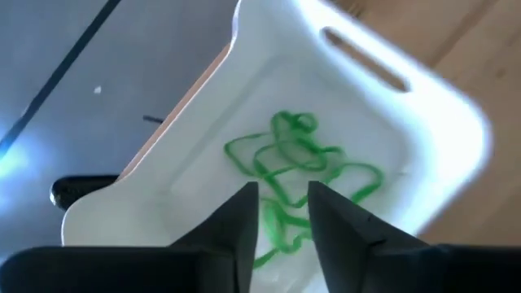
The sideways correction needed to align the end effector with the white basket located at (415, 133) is 3.5 in to the right.
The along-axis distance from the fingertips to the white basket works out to 2.6 in.
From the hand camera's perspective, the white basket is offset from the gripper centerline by 0.3 in up.
